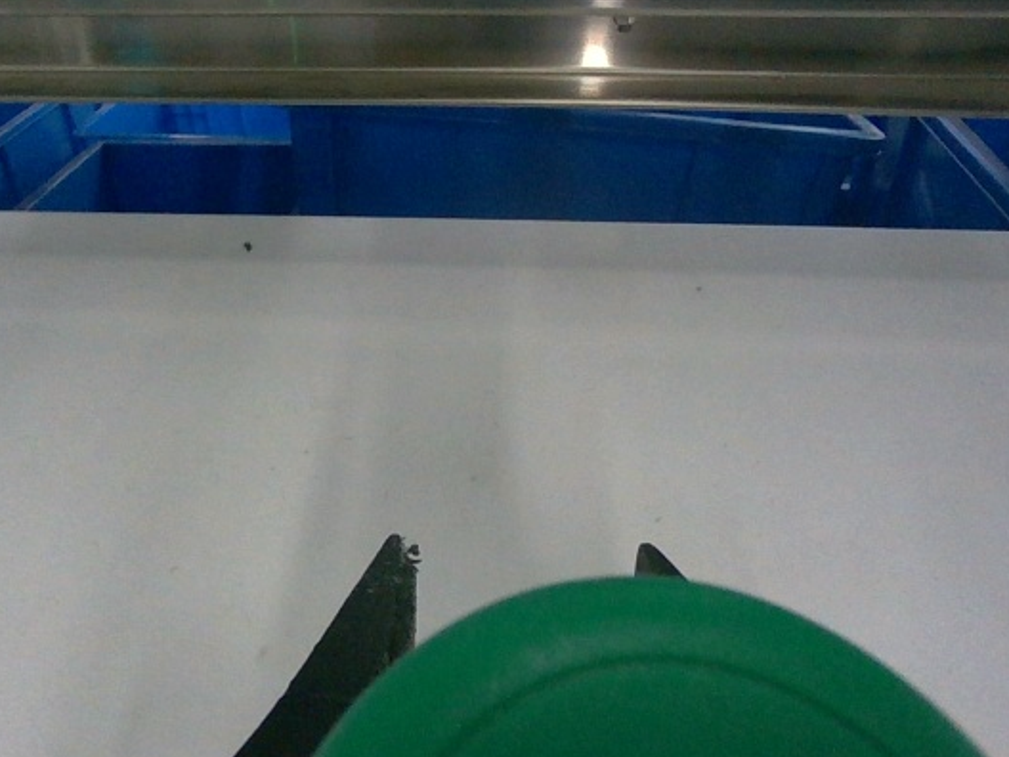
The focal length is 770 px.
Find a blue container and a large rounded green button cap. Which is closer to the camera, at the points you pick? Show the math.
Blue container: pixel (484, 174), depth ≈ 62.9 cm
Large rounded green button cap: pixel (595, 706), depth ≈ 6.0 cm
Compare the depths: 6.0 < 62.9
Answer: large rounded green button cap
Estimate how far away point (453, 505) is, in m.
0.268
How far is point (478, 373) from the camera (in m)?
0.309
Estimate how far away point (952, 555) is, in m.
0.251
